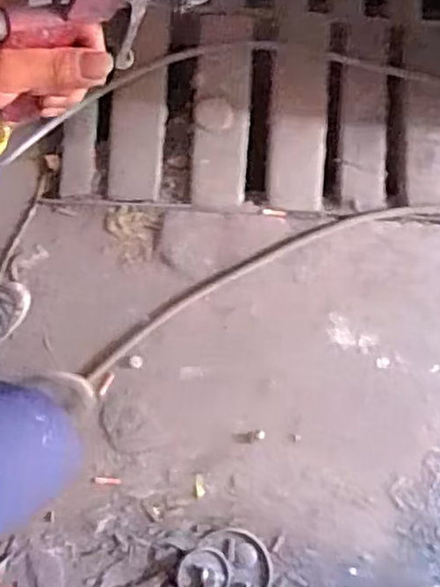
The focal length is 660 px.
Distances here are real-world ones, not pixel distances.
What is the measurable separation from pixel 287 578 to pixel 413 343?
51.1 centimetres

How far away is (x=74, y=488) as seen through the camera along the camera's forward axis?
1.26m

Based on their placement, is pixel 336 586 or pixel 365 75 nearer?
pixel 336 586

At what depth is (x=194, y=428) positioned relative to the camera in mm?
1263

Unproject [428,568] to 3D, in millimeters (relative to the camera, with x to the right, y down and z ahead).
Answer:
(387, 517, 1295)

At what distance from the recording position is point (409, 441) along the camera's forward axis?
51.01 inches

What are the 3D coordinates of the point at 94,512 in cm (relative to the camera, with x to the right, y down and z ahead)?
(-24.5, 42.0, 126.0)

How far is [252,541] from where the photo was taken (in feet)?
4.15

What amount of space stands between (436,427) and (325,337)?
0.27m

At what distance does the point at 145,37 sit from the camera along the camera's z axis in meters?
1.34

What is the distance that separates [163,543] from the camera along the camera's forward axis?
4.106ft

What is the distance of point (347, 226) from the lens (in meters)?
1.37

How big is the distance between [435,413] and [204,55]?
0.85m

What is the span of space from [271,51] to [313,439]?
0.79 m

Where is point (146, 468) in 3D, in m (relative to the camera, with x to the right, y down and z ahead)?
(-0.144, 0.334, 1.264)

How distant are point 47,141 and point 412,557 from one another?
1.08m

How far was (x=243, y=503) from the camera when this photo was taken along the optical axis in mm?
1272

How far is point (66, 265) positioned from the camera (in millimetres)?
1309

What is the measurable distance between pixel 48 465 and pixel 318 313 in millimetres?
754
